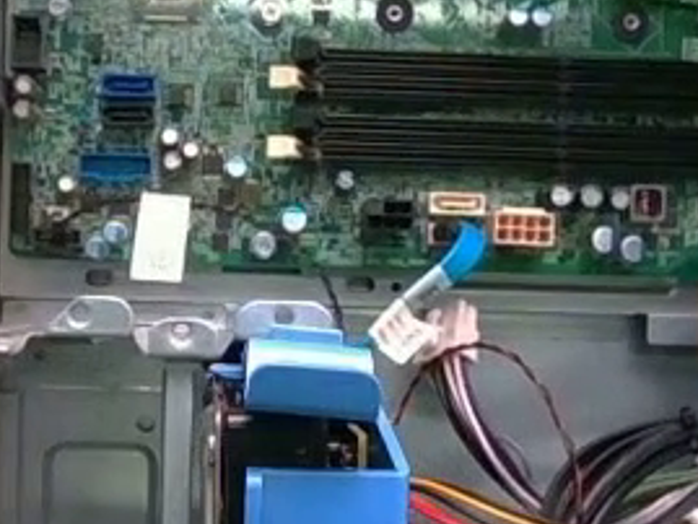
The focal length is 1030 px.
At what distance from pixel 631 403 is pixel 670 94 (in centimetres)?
9.9

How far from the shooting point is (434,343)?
0.326 metres

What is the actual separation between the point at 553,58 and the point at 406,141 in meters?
0.053

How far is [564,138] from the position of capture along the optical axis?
1.080ft

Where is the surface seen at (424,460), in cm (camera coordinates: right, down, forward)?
(2.4, 6.4, 33.5)

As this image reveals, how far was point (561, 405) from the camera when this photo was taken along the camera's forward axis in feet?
1.126

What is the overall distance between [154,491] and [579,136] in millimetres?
175

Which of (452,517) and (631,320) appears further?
(631,320)

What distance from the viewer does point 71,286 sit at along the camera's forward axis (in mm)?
319

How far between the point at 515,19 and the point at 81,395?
181 mm

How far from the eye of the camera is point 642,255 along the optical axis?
33.7 centimetres

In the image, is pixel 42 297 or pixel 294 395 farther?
pixel 42 297

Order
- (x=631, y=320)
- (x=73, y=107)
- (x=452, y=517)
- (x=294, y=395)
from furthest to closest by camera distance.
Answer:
(x=631, y=320) → (x=73, y=107) → (x=452, y=517) → (x=294, y=395)

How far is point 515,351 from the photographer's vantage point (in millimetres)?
340

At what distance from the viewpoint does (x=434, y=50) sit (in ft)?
1.082

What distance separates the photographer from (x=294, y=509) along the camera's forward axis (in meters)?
0.124

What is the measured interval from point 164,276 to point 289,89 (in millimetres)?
87

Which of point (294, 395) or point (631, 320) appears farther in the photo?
point (631, 320)

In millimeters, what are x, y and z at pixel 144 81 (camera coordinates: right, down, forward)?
(-63, -55, 314)

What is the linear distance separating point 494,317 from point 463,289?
1.4cm

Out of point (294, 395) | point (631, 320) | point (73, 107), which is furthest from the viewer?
point (631, 320)

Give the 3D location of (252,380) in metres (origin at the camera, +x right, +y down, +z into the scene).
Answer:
(-0.012, 0.015, 0.129)

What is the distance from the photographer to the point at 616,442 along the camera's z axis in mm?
305
